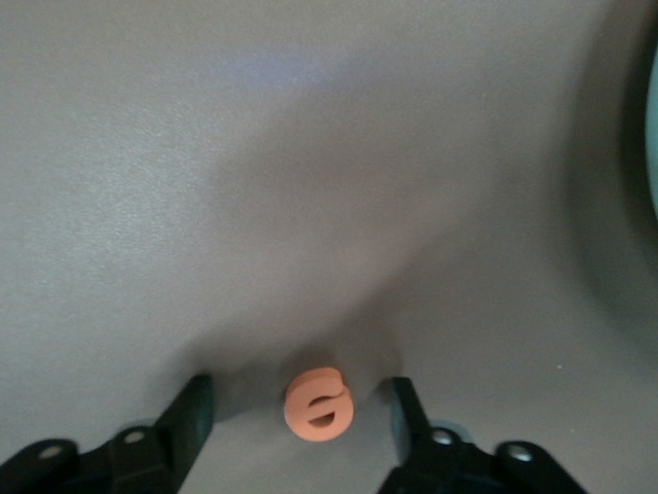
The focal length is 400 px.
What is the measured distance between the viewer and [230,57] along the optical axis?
12.8 cm

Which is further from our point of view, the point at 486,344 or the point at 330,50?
the point at 486,344

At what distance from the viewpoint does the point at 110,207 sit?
0.136 metres

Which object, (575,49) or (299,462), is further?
(299,462)

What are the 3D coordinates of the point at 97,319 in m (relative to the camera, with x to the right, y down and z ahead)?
(-0.085, 0.026, 0.143)

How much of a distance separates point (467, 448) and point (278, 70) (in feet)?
0.420

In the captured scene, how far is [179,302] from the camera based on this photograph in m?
0.143

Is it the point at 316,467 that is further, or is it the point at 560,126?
the point at 316,467

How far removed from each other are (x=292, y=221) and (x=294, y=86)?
0.045 metres

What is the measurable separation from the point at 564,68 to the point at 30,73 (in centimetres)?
17.5

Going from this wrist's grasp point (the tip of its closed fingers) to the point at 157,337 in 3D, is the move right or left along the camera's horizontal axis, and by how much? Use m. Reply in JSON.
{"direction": "left", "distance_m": 0.053}

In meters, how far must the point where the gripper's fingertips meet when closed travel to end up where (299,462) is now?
0.026

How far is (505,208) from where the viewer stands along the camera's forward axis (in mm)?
141

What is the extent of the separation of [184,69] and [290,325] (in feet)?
0.310

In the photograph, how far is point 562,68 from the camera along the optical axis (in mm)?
132

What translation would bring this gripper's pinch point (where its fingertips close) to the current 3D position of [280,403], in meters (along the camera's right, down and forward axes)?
(-0.009, 0.000, -0.011)

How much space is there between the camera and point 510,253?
0.144 meters

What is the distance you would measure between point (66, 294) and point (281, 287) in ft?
0.253

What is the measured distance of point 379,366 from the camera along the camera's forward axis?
0.496ft

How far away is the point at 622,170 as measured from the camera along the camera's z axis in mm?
139

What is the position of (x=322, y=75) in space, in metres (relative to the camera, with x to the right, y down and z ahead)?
(-0.003, -0.057, 0.130)

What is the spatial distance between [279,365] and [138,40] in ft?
0.396

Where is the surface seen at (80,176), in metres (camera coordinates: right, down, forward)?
(-0.085, -0.024, 0.134)

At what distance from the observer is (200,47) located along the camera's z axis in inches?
5.02

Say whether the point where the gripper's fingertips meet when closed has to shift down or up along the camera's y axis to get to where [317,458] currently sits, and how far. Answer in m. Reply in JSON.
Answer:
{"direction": "down", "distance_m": 0.024}
